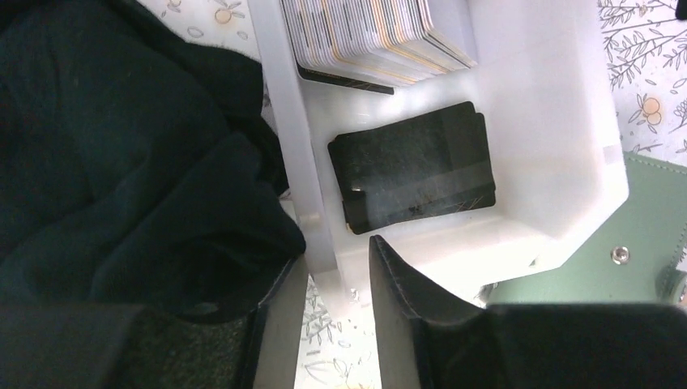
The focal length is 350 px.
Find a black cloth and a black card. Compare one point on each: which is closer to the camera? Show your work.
Black cloth: at (144, 219), depth: about 9.5 cm
Black card: at (411, 165), depth: about 19.7 cm
Compare the depths: 9.5 < 19.7
Closer: black cloth
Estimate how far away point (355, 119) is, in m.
0.196
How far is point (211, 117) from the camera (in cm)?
11.2
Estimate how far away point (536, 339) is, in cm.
3.2
